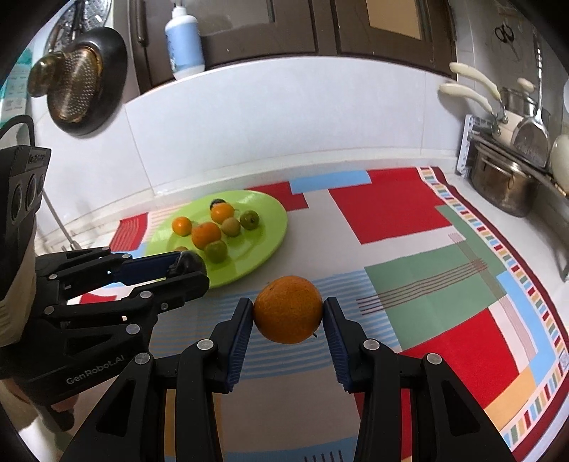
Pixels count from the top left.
Measured from the camera, the mat seen at column 426, row 295 is 20.2 cm away.
For the dark fruit seen at column 190, row 261 versus the spot at column 199, row 237, closer to the camera is the dark fruit seen at column 190, row 261.
Between the spot at column 374, row 366 and the spot at column 149, row 109, the one that lies farther from the camera is the spot at column 149, row 109.
